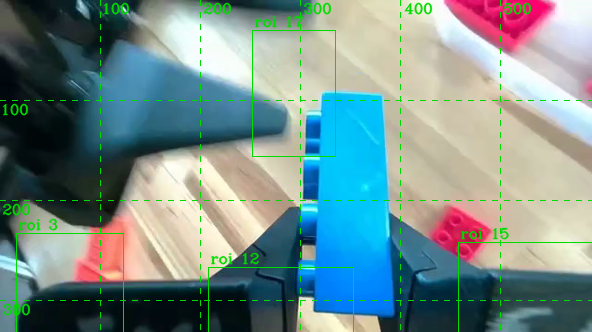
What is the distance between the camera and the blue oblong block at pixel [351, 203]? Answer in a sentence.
The blue oblong block at pixel [351, 203] is at a depth of 3.2 inches.
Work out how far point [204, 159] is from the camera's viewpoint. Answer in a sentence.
From the look of it, point [204, 159] is 13.2 inches from the camera.
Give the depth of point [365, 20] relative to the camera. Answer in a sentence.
Looking through the camera, point [365, 20] is about 10.7 inches away.
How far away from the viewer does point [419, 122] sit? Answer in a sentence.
The depth of point [419, 122] is 9.8 inches.
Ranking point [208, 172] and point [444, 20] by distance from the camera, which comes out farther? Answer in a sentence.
As for point [208, 172] and point [444, 20], the farther away is point [208, 172].
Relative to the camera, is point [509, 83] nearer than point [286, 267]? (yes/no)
no
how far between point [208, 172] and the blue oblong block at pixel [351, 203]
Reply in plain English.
Straight-line distance, point [208, 172] to the blue oblong block at pixel [351, 203]: 10.9 inches.
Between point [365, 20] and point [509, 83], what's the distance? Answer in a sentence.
Point [365, 20] and point [509, 83] sit about 5.1 inches from each other.
